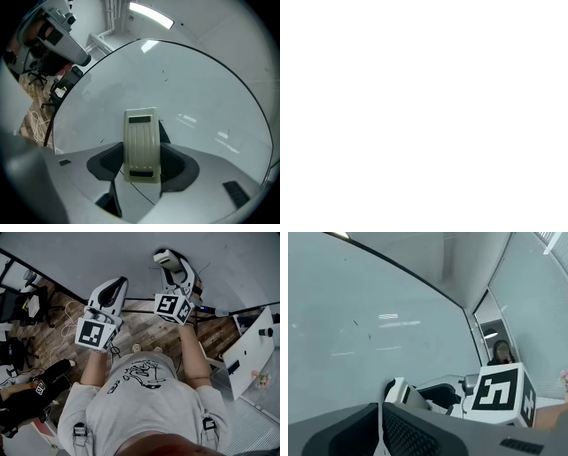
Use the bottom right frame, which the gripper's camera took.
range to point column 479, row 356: 86cm
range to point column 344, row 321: 19cm
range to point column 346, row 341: 18cm
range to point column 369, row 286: 27cm
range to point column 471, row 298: 262cm
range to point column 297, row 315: 13cm
